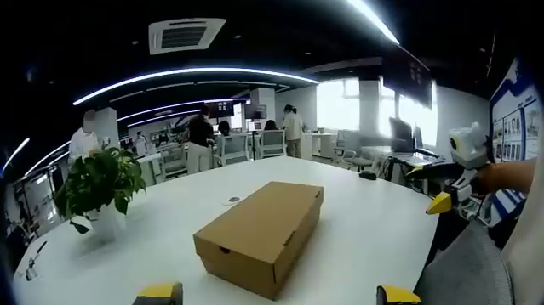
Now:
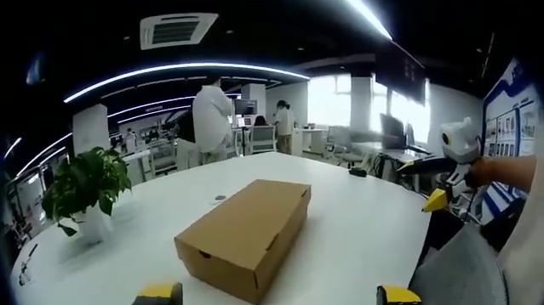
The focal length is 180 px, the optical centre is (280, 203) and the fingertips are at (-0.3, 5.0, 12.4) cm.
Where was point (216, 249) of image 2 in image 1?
[235, 245]
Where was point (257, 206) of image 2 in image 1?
[273, 206]
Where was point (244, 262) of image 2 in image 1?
[263, 256]
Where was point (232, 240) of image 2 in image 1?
[251, 236]
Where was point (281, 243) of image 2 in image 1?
[296, 241]
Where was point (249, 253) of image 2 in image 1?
[267, 249]
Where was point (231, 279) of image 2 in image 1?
[248, 274]
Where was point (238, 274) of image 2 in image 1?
[256, 269]
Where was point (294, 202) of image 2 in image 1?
[308, 203]
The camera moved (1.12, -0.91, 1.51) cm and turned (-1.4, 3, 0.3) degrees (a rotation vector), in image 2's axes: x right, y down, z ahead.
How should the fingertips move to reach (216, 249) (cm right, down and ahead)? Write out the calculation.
In image 1: (235, 245)
Lens distortion: small
Corrected for the turn = (235, 245) rotated by (1.4, -3, -0.3) degrees = (225, 241)
Shift in x = 225 − 216 = 9 px, too small to triangulate
Depth ≈ 23.6 cm
Right of the camera ≈ -9.1 cm
Down from the camera ≈ 6.5 cm
From the fingertips = (right, down, depth) − fingertips = (-9.1, 6.5, 23.6) − (-0.3, 5.0, 12.4) = (-8.8, 1.5, 11.2) cm
Would the fingertips close on that exact spot? no
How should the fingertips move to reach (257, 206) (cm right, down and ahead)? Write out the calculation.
In image 1: (273, 206)
Lens distortion: small
Corrected for the turn = (273, 206) rotated by (1.4, -3, -0.3) degrees = (264, 202)
Shift in x = 264 − 257 = 7 px, too small to triangulate
Depth ≈ 34.9 cm
Right of the camera ≈ -4.6 cm
Down from the camera ≈ 0.7 cm
From the fingertips = (right, down, depth) − fingertips = (-4.6, 0.7, 34.9) − (-0.3, 5.0, 12.4) = (-4.3, -4.3, 22.5) cm
Would the fingertips close on that exact spot? no
